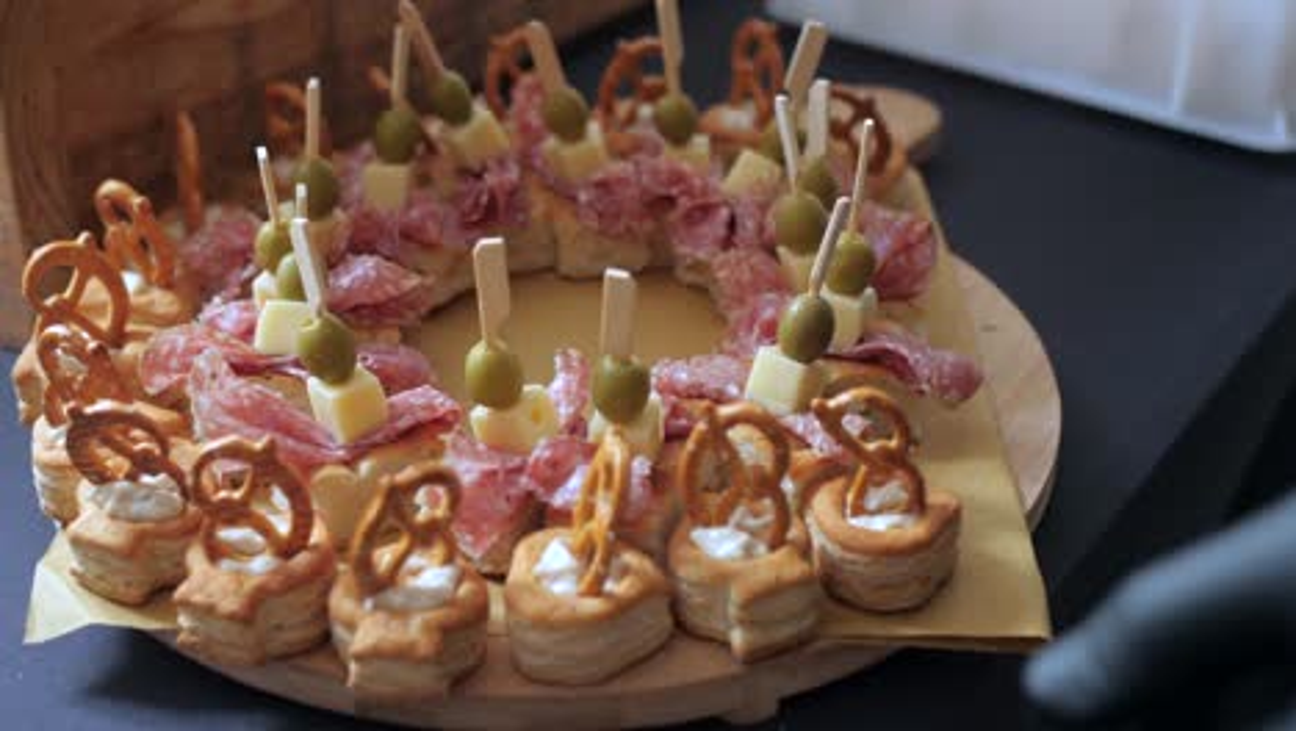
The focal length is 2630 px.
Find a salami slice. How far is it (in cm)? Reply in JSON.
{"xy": [918, 364], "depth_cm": 79.3}
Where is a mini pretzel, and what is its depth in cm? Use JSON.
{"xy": [599, 510], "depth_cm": 71.5}
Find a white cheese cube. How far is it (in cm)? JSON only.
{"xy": [516, 422], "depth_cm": 75.9}
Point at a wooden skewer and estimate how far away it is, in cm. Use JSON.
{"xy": [859, 173], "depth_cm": 80.2}
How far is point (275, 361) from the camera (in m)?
0.79
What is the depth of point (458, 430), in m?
0.77
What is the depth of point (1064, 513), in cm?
80.1
